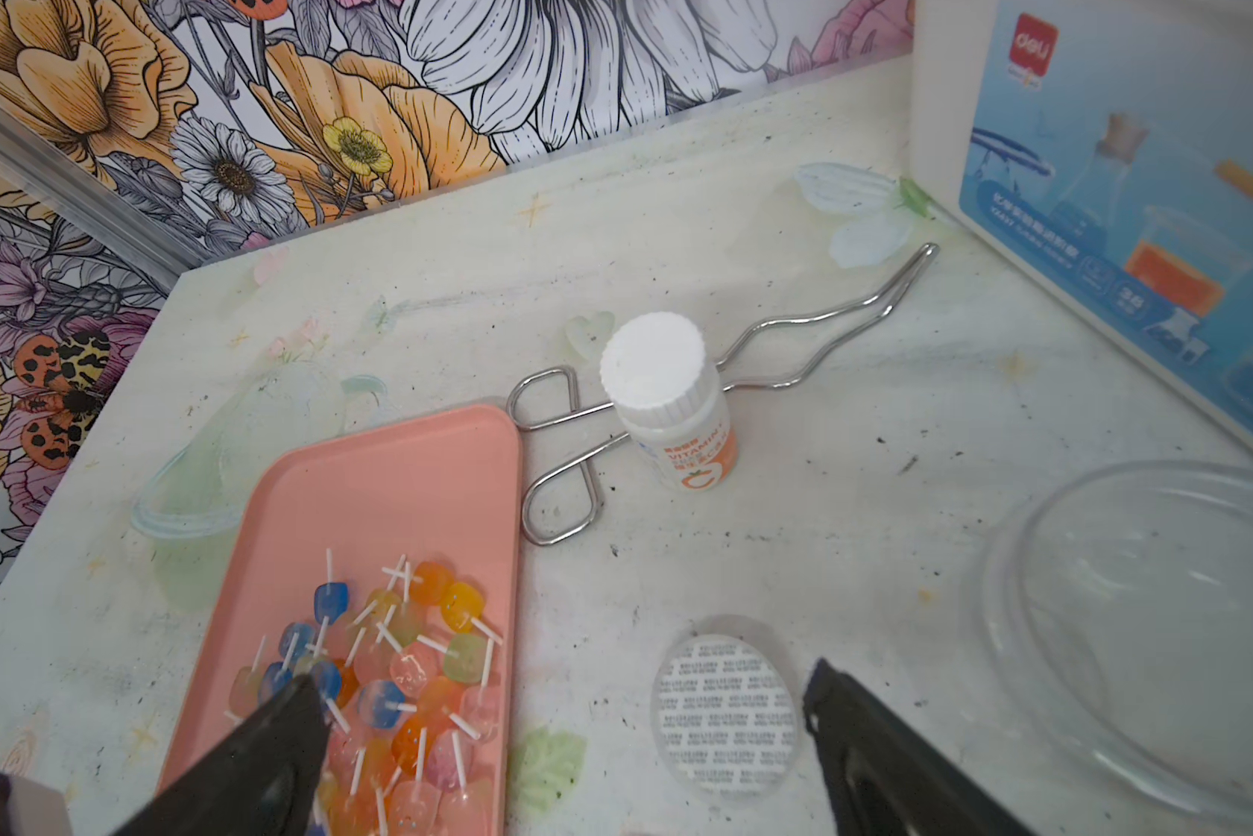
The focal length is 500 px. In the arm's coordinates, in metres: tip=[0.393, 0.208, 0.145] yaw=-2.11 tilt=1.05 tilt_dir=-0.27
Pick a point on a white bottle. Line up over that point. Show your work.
White bottle: at (666, 398)
Going straight down, the gripper lands at: (709, 709)
Offset right in the image ~ 0.010 m (measured in the arm's xy plane; from this camera angle, the point appears left of the landing spot)
Offset up in the image ~ 0.090 m
Image right, in the arm's axes = (cos(yaw), sin(yaw)) = (cos(-2.11), sin(-2.11)) = (-0.513, -0.858)
Image up, in the arm's axes = (-sin(yaw), cos(yaw)) = (0.858, -0.513)
Move = offset right * image right + offset up * image up = 0.010 * (-0.513, -0.858) + 0.090 * (0.858, -0.513) = (0.072, -0.055) m
New position = tip + move = (0.393, 0.208) + (0.072, -0.055) = (0.465, 0.153) m
Distance to move = sqrt(0.072**2 + (-0.055)**2) = 0.091 m
Lined up to begin with (within 0.02 m)? 0.091 >= 0.02, so no
